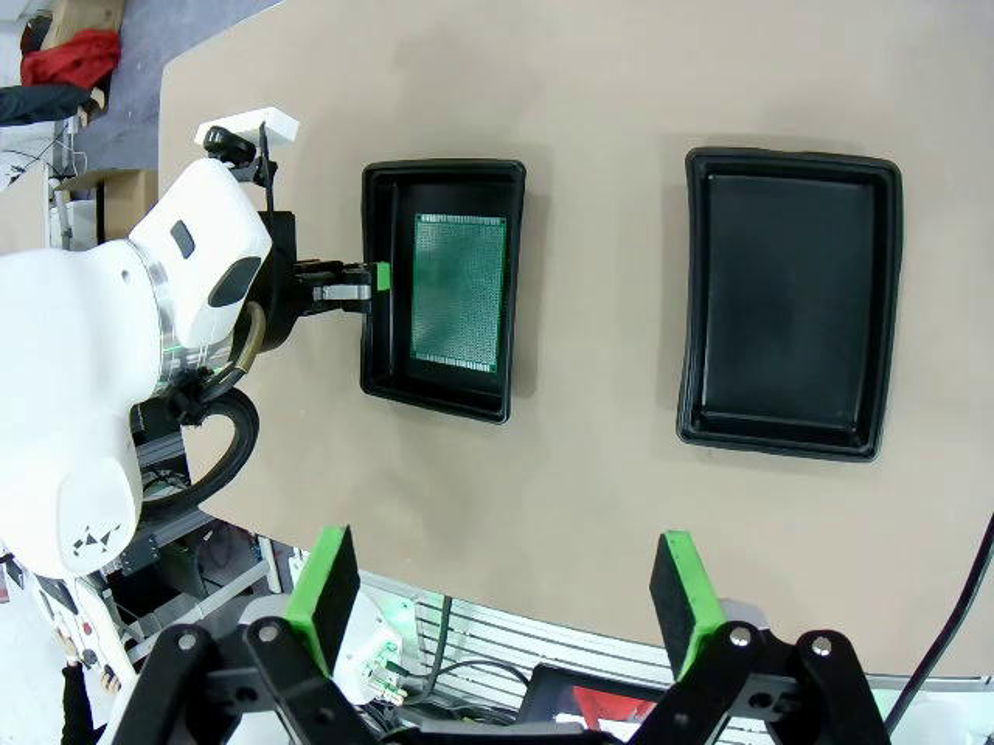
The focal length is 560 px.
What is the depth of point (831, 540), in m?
0.350
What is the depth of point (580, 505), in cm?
43.2
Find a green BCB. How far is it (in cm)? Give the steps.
Position in the image: (458, 289)
Endpoints: (452, 366), (461, 215)
Size in the image = √((461 − 452)² + (366 − 215)²) = 151 px
True size ≈ 12.1 cm
Distance = focal length × true size ÷ size in the image = 560 × 12.1 ÷ 151 = 44.9 cm
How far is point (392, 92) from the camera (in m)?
0.413
